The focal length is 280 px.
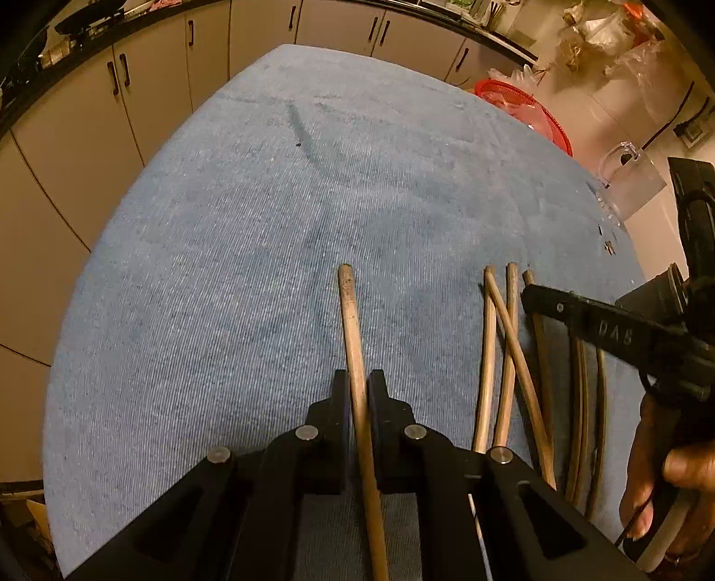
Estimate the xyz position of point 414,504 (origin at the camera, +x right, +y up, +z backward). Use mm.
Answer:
(26, -94, -95)

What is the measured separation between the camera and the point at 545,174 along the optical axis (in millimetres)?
269

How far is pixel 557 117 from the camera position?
0.67 metres

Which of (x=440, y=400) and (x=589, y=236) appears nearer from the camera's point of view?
(x=440, y=400)

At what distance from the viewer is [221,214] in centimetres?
13.1

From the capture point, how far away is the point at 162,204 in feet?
0.41

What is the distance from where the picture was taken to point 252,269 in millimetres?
123

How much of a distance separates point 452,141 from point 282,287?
8.29 inches

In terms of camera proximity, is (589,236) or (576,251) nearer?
(576,251)

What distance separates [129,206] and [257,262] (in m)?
0.09

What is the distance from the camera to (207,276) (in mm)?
116

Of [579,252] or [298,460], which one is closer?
[298,460]

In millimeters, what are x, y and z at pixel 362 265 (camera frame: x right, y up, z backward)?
(2, 12, -139)

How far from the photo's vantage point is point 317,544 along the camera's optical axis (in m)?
0.08

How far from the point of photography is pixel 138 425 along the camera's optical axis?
7.9cm

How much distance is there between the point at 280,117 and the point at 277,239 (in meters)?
0.12

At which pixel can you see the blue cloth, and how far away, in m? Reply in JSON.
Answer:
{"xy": [246, 248], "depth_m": 0.126}

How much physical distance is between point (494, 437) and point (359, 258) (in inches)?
4.56
